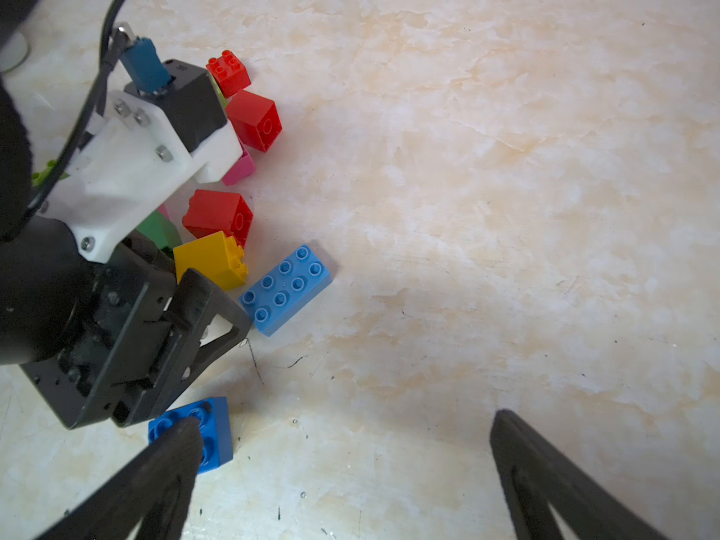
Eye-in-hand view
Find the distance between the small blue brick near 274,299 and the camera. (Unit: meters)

0.218

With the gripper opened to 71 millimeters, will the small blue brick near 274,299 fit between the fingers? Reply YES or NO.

YES

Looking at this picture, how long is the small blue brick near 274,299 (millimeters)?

62

